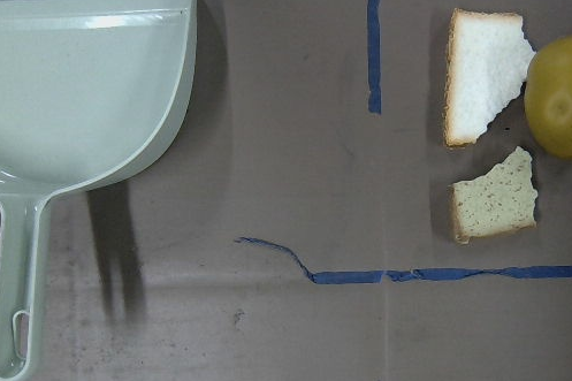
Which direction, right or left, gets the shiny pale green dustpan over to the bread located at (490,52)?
Right.
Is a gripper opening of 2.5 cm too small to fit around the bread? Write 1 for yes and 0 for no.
1
